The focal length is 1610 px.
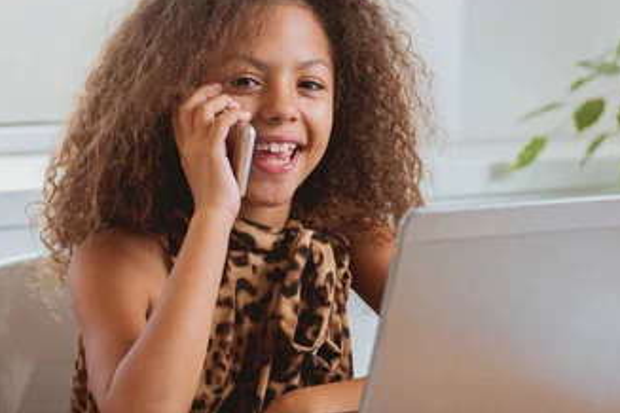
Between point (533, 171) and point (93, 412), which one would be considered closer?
point (93, 412)

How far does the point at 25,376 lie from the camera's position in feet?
5.65

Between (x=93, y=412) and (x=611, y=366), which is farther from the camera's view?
(x=93, y=412)

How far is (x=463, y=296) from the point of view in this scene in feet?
3.67

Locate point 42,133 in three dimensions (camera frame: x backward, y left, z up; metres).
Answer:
(-2.87, 0.47, 0.13)

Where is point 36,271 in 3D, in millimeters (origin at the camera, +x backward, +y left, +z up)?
(-1746, 294, -71)

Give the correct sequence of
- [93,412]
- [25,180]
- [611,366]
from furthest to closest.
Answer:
1. [25,180]
2. [93,412]
3. [611,366]

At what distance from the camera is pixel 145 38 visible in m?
1.67

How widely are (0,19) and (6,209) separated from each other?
602 millimetres

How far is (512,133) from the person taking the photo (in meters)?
3.04

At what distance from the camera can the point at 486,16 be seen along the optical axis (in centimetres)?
294

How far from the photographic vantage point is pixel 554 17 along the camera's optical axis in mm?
3026

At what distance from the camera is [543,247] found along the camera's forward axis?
1135mm

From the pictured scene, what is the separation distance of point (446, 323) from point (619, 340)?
0.53ft

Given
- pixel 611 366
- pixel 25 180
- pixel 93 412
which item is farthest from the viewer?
pixel 25 180

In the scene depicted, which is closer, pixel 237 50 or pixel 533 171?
pixel 237 50

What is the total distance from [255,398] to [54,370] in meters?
0.25

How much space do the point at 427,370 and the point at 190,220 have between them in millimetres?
547

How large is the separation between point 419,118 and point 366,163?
284 mm

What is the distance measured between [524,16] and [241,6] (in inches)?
56.8

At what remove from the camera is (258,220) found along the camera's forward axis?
1675mm

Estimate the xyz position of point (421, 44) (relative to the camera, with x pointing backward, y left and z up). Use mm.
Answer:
(-2922, -204, 295)

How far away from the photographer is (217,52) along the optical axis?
1608mm
